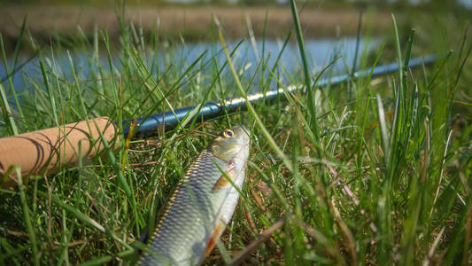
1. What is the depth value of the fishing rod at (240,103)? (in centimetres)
40.7
